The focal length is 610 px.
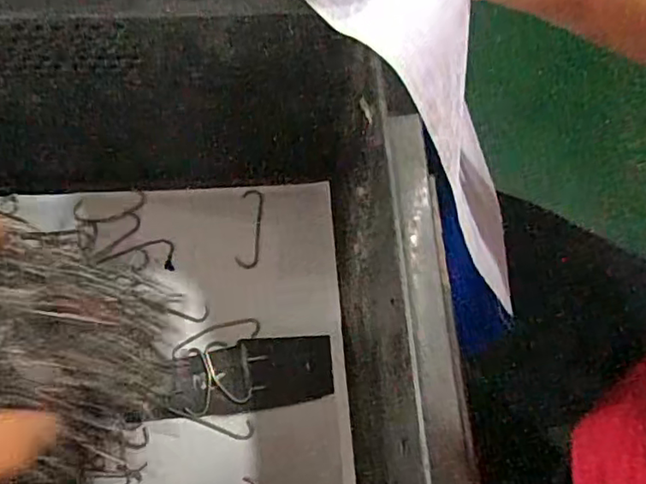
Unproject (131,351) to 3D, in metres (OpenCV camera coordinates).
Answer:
(-0.092, 0.053, 0.280)

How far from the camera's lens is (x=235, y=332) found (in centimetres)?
28.7

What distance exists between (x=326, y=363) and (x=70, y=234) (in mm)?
142

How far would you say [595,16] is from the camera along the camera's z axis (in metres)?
0.292

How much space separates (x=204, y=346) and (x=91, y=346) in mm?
54

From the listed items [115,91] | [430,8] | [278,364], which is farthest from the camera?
[278,364]

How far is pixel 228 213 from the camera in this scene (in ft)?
1.008

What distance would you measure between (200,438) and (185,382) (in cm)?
2.7

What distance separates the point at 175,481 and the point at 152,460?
1.4 centimetres

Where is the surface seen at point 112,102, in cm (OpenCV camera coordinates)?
(-9.0, -5.9, 25.8)

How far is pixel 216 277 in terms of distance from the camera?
29.7 centimetres

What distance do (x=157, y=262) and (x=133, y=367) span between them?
0.175 feet

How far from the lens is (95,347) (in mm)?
279

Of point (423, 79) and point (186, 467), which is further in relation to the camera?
point (186, 467)

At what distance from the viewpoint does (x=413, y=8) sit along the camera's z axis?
19.8 cm

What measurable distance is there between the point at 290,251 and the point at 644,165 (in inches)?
8.76

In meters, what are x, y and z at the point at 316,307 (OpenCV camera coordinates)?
(-0.004, 0.032, 0.286)

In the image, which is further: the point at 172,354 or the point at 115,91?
the point at 172,354

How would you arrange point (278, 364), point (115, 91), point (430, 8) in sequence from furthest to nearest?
point (278, 364)
point (115, 91)
point (430, 8)

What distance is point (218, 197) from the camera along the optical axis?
0.310 metres

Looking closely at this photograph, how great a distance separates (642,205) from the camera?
384 millimetres

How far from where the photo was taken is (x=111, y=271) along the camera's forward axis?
0.295 meters

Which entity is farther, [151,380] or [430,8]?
[151,380]
